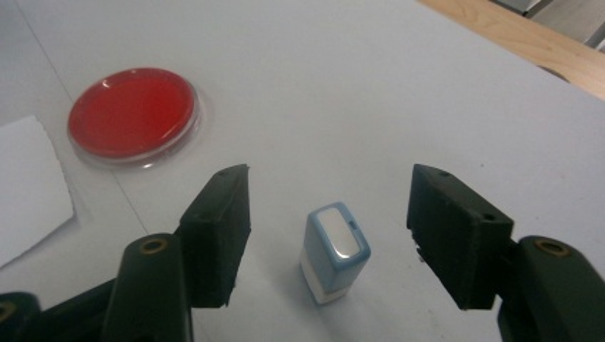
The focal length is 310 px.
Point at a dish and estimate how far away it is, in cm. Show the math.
Location: (131, 113)
Endpoints: (92, 155), (174, 73)
Apparent span = √((174 − 92)² + (155 − 73)²) = 116 px
Physical span ≈ 7.5 cm
Depth = focal length × physical span / apparent span = 310 × 7.5 / 116 = 20.0 cm
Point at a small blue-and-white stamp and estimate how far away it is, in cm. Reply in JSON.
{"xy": [336, 252], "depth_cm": 10.0}
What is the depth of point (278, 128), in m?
0.208
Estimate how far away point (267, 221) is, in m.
0.171
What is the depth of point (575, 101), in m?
0.226
